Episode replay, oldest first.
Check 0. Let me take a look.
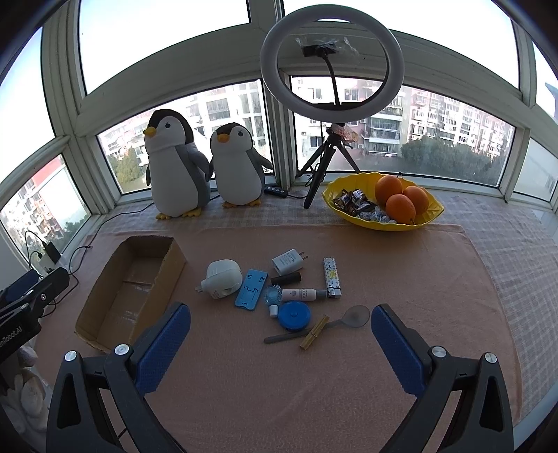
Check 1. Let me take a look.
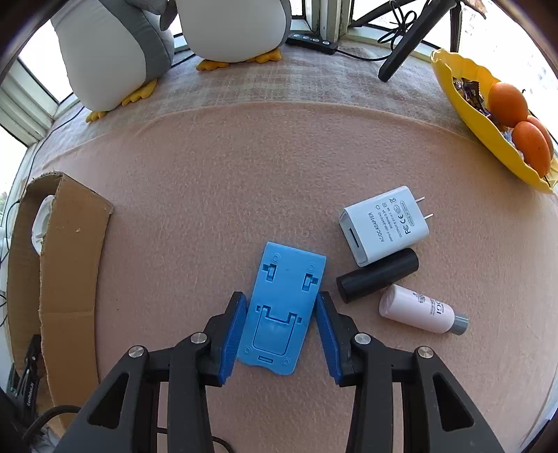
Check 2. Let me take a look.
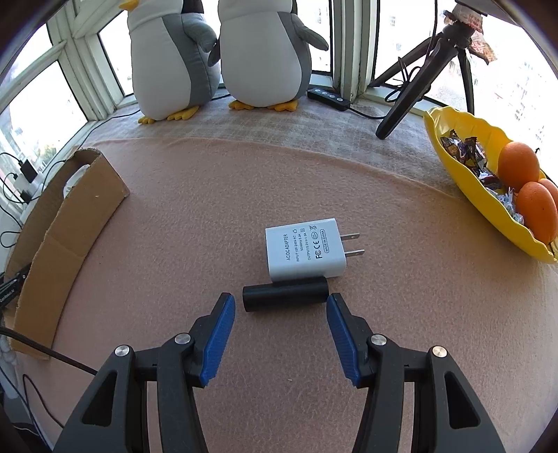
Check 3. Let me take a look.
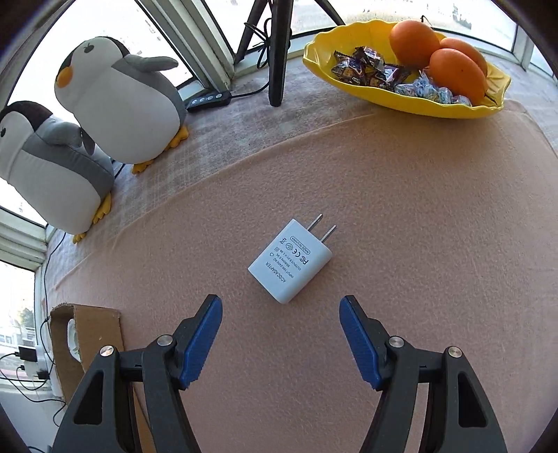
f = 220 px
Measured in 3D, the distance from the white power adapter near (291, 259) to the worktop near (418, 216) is 4.1 in.
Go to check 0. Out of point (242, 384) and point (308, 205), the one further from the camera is point (308, 205).
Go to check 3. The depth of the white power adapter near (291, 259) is 5.3 in.
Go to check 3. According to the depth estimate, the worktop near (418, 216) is 5.5 in from the camera.
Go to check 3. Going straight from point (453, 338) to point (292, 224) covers 5.9 in.
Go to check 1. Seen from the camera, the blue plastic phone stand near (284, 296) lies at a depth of 4.7 in.
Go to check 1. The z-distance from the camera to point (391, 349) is 2.8 in.
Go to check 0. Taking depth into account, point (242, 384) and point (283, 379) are 2.3 in apart.
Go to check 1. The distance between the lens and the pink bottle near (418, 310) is 4.0 in.
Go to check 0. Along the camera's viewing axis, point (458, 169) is 20.7 in out.
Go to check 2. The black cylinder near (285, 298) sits 4.9 in from the camera.
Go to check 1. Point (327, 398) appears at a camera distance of 4.3 in.
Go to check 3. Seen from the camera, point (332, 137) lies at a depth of 7.0 in.
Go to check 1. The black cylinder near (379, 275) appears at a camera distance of 4.4 in.
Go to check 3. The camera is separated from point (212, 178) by 7.9 in.
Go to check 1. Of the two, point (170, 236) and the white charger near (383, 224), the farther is point (170, 236).
